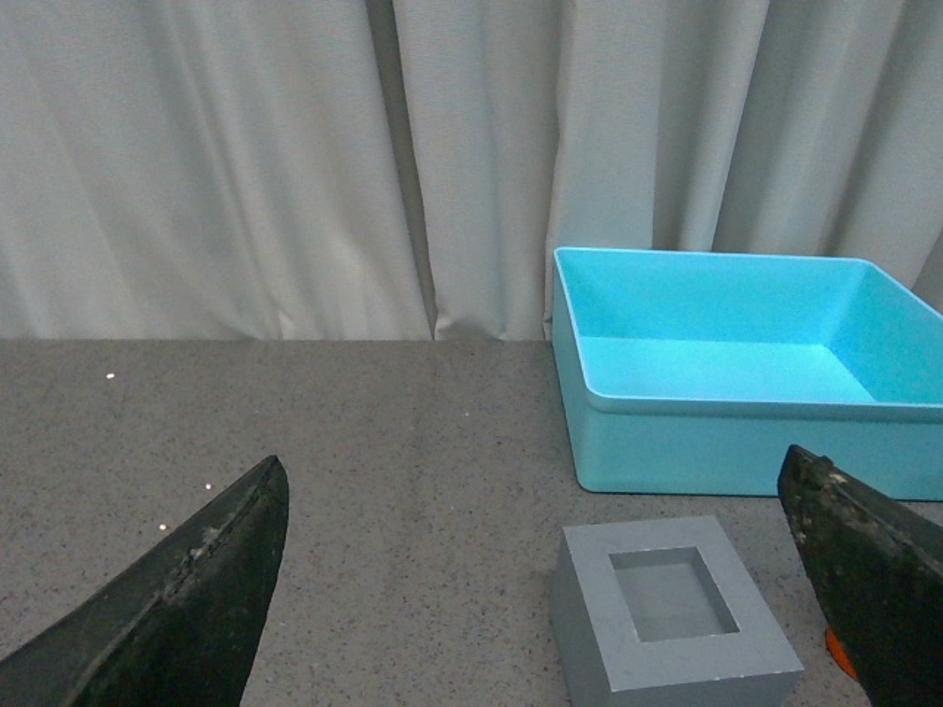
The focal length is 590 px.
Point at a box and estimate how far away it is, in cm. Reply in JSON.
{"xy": [663, 619], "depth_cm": 29.6}
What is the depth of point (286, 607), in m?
0.365
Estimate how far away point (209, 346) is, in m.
0.611
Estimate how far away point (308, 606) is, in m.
0.366
